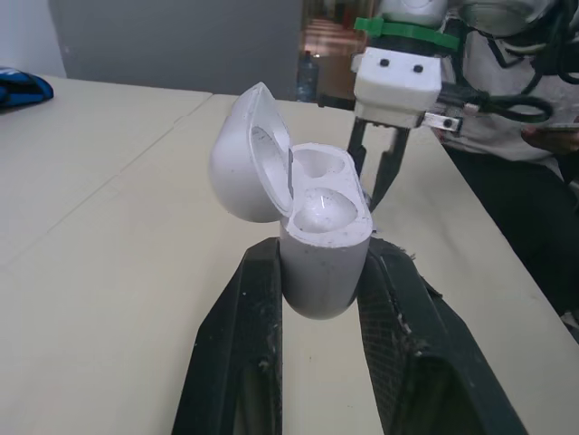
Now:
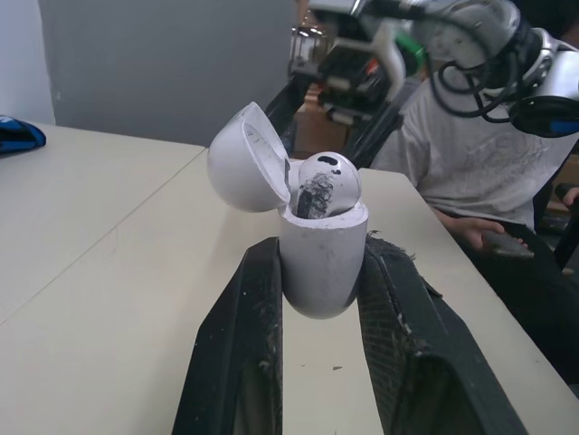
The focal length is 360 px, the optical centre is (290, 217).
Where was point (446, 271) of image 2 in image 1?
[465, 223]
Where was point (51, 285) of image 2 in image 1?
[58, 239]
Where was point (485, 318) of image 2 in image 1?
[504, 272]
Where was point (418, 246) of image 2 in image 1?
[436, 197]
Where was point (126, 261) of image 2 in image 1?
[132, 214]
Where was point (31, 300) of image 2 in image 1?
[39, 254]
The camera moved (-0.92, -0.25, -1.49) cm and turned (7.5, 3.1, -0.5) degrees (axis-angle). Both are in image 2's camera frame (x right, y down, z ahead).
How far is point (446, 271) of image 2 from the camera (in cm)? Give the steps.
Match in image 1: (465, 223)
Lens distortion: small
Without the rotation = (465, 223) rotated by (-7.5, -3.1, 0.5) degrees = (443, 271)
Parallax in x = 443 - 446 = -3 px, too small to triangulate
Depth by eye: about 38.0 cm
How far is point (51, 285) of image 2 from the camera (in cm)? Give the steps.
Match in image 1: (58, 239)
Lens distortion: small
Without the rotation = (58, 239) rotated by (-7.5, -3.1, 0.5) degrees = (25, 286)
Parallax in x = 25 - 51 = -26 px
Pixels from centre = 25 - 290 = -265 px
Depth = (focal length * move right - pixels from centre * move ahead) / parallax = (360 * (-0.92) - (-265) * (-1.49)) / (-26) = (-331.2 - 394.85) / (-26) = -726.05 / (-26) = 27.9 cm
